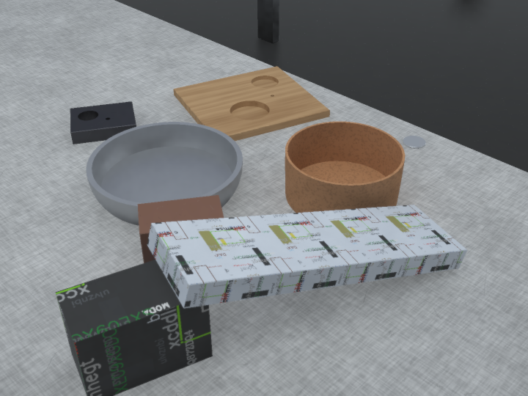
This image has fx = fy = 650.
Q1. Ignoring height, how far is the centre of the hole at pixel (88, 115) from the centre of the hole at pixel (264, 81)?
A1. 20.6cm

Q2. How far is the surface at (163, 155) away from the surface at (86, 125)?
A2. 9.5cm

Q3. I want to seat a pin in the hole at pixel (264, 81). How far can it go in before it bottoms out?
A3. 0.5cm

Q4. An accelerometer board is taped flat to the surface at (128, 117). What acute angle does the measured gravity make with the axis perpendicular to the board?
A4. 0°

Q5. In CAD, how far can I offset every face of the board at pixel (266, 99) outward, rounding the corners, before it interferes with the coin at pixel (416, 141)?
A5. 8.7cm

